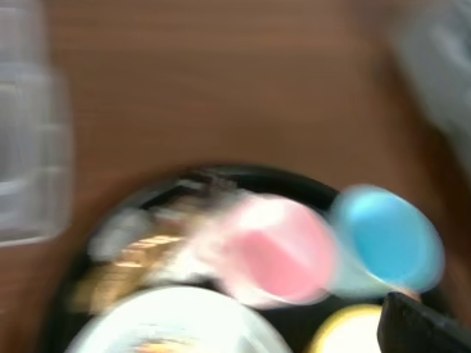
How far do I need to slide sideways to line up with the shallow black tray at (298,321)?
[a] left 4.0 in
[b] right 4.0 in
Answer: b
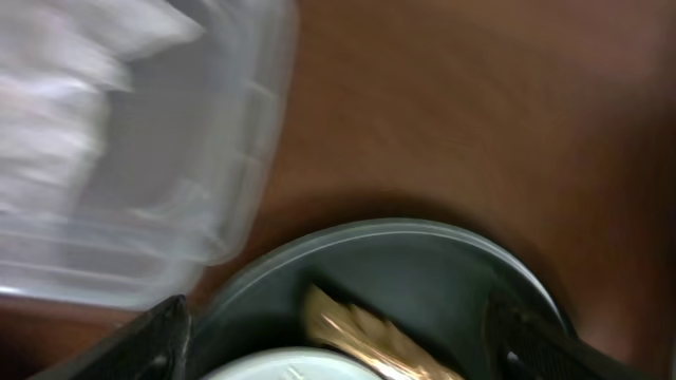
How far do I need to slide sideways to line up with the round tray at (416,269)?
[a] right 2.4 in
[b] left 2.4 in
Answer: a
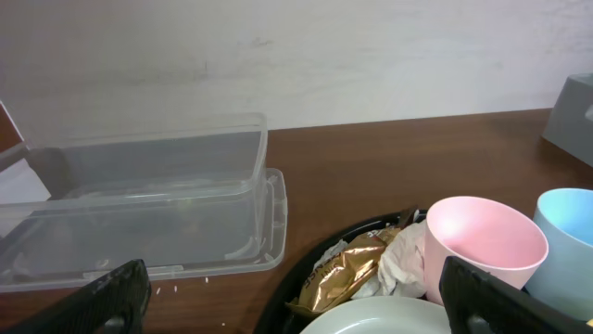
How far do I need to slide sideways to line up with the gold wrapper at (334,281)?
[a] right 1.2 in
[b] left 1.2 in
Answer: a
